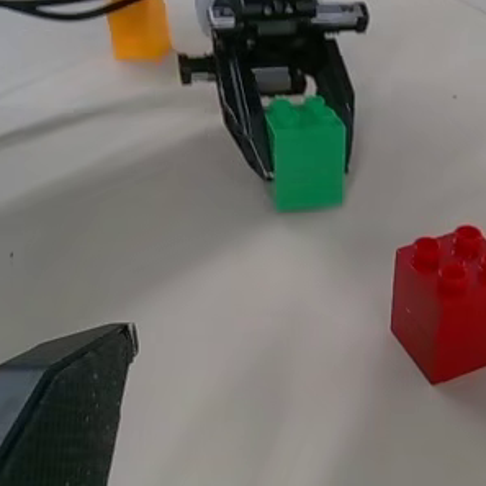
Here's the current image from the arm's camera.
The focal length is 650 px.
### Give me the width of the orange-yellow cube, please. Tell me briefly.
The breadth of the orange-yellow cube is about 3.8 centimetres.

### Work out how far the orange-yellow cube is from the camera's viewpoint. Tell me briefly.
From where the picture was taken, the orange-yellow cube is about 42.6 centimetres away.

